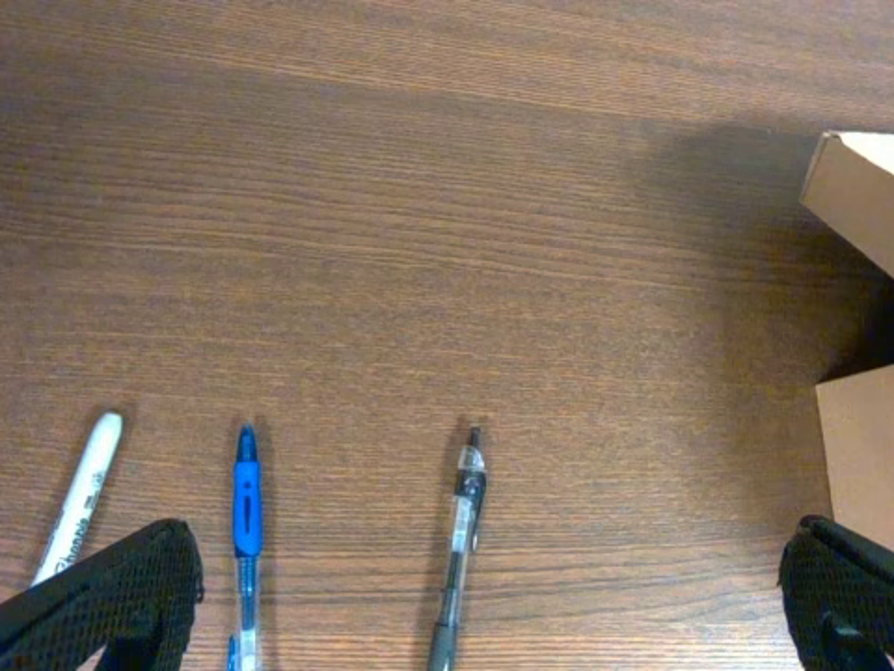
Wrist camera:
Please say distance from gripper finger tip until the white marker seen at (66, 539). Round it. ~24 cm
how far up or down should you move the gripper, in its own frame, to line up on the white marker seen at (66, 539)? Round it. 11 cm down
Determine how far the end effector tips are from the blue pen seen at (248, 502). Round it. ~21 cm
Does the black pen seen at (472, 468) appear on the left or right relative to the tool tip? left
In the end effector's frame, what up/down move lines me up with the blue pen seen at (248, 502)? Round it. 11 cm down
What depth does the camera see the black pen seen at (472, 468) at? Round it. ~29 cm
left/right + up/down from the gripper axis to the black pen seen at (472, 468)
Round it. 1 cm left / 11 cm down
